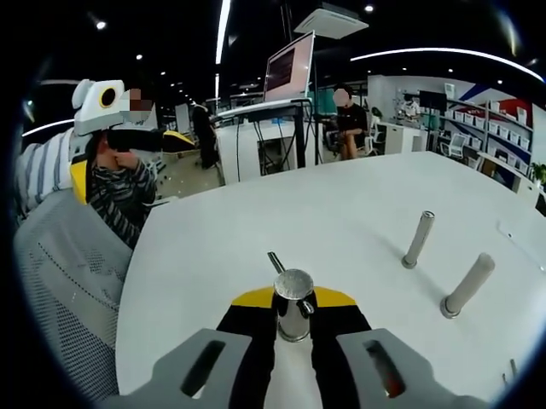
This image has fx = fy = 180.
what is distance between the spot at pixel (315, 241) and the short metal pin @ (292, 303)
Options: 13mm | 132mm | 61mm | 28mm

132mm

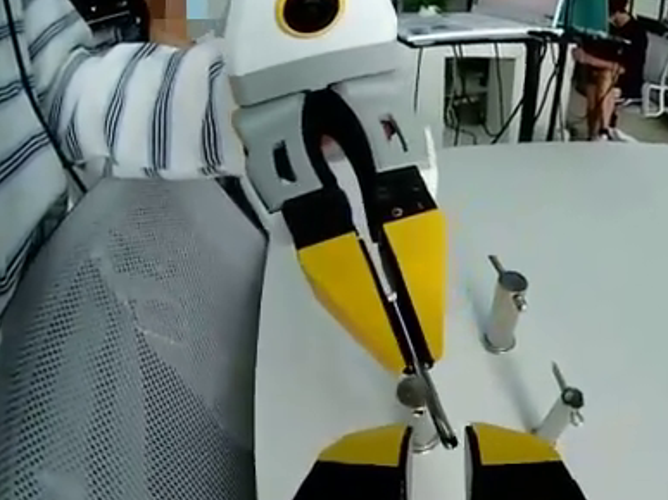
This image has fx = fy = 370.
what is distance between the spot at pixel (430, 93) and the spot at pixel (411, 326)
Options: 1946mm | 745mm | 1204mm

1946mm

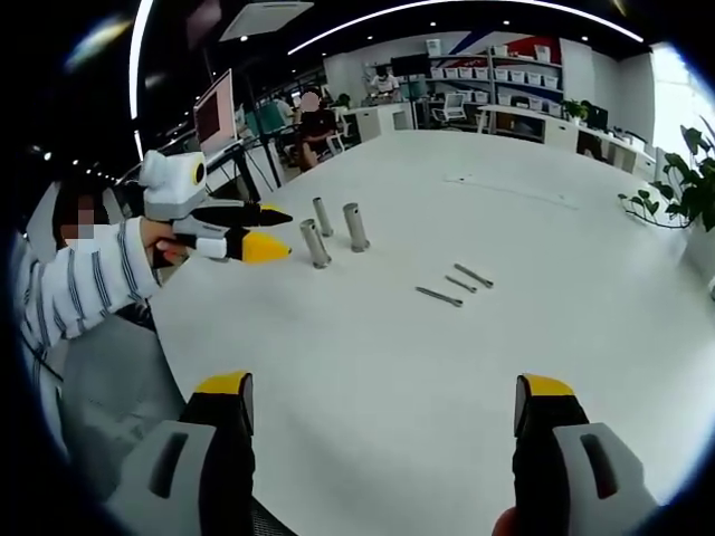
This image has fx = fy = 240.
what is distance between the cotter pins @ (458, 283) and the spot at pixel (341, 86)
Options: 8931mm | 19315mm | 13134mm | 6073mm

6073mm

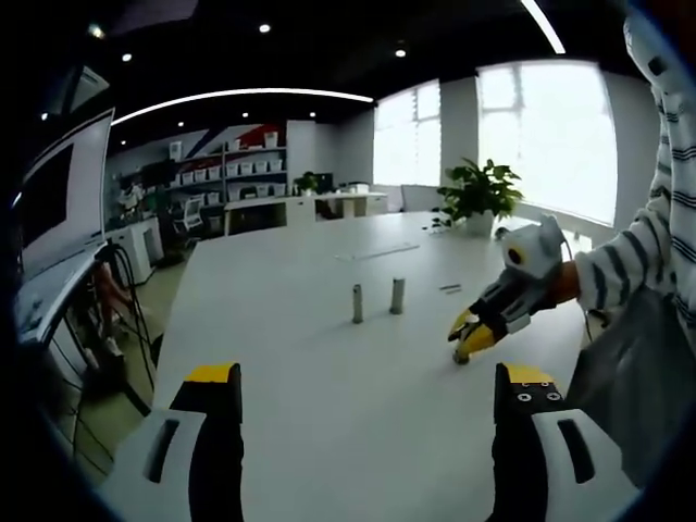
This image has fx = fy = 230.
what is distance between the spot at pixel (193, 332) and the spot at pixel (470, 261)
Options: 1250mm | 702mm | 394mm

702mm

